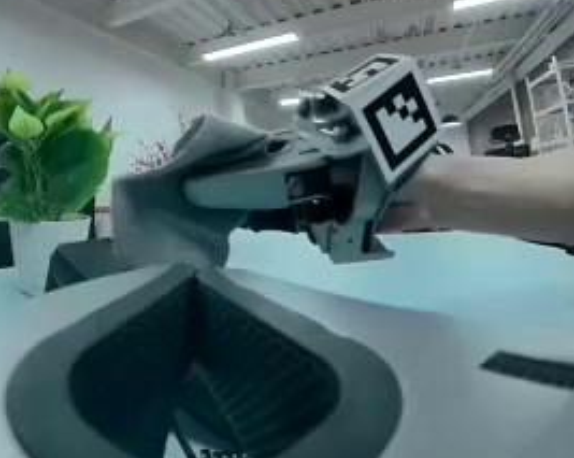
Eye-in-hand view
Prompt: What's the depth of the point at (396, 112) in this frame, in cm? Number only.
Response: 22.2

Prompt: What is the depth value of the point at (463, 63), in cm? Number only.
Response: 597.2

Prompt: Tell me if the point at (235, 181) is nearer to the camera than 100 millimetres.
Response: No.

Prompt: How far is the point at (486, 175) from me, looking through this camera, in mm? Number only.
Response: 275

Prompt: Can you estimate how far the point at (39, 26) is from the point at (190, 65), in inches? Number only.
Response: 113.1

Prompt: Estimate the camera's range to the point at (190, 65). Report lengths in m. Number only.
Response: 4.833

